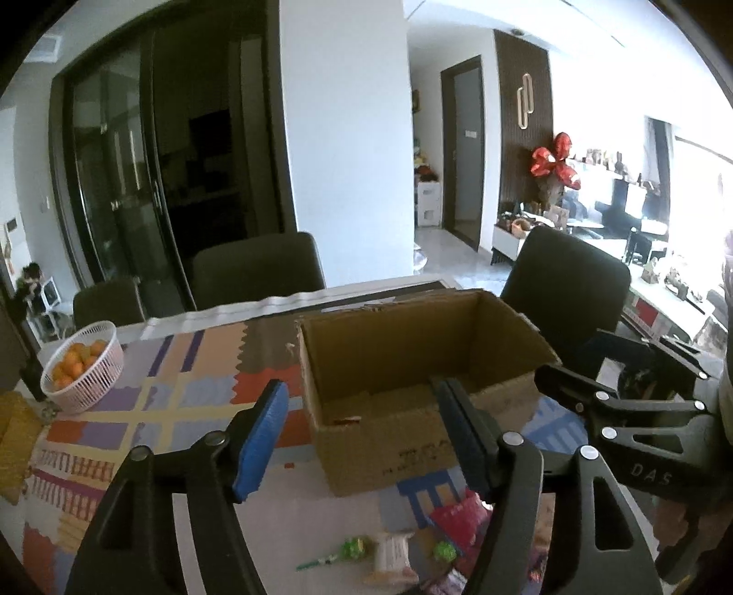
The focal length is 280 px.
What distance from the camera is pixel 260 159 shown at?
1219mm

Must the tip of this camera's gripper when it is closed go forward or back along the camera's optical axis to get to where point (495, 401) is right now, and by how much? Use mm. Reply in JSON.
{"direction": "forward", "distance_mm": 78}

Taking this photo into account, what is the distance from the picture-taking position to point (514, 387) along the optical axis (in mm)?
205

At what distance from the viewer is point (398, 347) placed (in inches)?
13.54

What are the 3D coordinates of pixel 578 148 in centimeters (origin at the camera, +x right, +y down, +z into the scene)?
(221.8, -168.0, 189.1)

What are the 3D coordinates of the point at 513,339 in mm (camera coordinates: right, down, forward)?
(171, 33, 288)

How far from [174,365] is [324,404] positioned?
0.33 metres

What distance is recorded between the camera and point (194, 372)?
17.38 inches

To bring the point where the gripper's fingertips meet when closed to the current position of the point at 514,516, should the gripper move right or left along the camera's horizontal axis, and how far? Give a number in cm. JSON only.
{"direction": "right", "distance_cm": 3.6}

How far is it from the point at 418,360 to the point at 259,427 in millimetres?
300

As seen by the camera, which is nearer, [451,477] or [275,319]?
[451,477]

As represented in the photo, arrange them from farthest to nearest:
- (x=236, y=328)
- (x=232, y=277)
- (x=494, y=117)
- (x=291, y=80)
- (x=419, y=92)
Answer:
(x=419, y=92), (x=494, y=117), (x=291, y=80), (x=232, y=277), (x=236, y=328)

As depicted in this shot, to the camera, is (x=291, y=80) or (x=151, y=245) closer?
(x=291, y=80)

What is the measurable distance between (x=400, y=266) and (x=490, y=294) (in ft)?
4.08

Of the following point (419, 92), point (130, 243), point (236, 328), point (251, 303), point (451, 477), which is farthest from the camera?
point (419, 92)

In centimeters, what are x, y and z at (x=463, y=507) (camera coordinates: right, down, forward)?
(9.9, 19.4, 21.6)

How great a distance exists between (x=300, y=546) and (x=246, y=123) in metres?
1.61

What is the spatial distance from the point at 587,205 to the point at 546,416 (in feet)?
11.37

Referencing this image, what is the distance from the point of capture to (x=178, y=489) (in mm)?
60

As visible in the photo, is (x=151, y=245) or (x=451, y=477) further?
(x=151, y=245)

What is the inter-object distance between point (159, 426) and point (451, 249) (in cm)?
296.6

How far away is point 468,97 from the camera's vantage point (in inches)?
90.84

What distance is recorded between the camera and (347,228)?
1362 mm

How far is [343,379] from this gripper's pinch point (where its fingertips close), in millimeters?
230

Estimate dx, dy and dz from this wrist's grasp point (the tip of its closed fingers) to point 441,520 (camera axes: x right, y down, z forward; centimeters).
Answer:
(7.7, 17.0, 8.2)

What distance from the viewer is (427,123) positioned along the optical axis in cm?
313.9

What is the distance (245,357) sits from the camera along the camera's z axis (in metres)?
0.47
